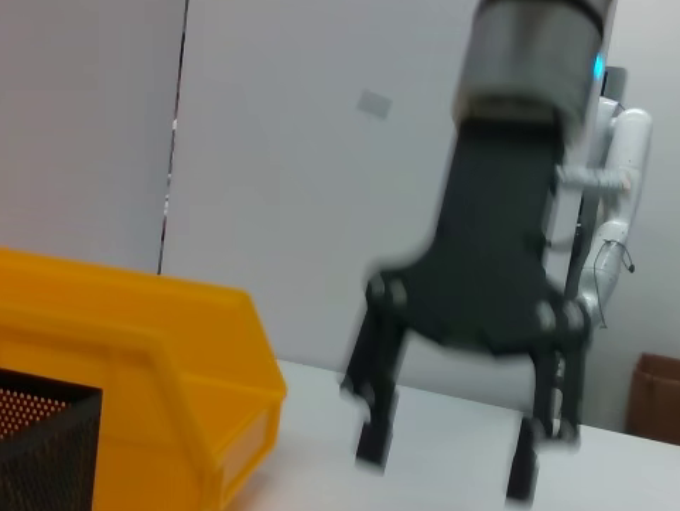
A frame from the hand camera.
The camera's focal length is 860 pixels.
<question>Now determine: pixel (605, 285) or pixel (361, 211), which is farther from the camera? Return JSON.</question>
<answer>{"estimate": "pixel (605, 285)"}</answer>
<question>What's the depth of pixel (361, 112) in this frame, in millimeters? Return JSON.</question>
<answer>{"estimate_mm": 815}</answer>
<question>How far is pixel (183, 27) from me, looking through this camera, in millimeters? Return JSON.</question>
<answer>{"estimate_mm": 848}</answer>
